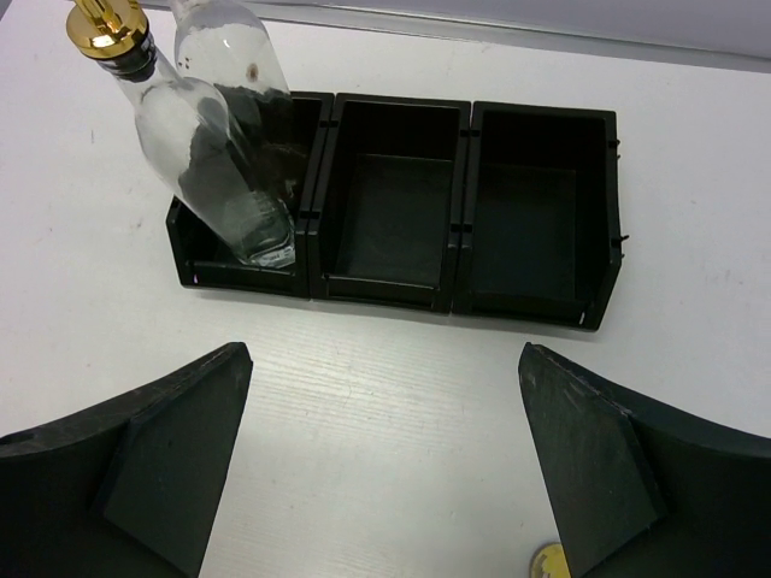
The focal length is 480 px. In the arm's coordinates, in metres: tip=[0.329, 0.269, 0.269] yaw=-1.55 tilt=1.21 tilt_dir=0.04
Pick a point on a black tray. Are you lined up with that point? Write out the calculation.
Black tray: at (207, 264)
Where the gripper would land if lowered vertically: (410, 420)
Error right in the picture ≈ -0.172 m
Error up in the picture ≈ 0.130 m
Picture right, in the arm's axes = (cos(yaw), sin(yaw)) = (cos(-1.55), sin(-1.55)) = (0.021, -1.000)
Picture up, in the arm's axes = (-sin(yaw), cos(yaw)) = (1.000, 0.021)
Move = error right · picture right + error up · picture up = -0.172 · (0.021, -1.000) + 0.130 · (1.000, 0.021) = (0.126, 0.175) m
Goal = tip + move = (0.329, 0.269) + (0.126, 0.175) = (0.455, 0.444) m
Length of the move = √(0.126² + 0.175²) = 0.216 m
Lined up (within 0.02 m)? 0.216 ≥ 0.02, so no
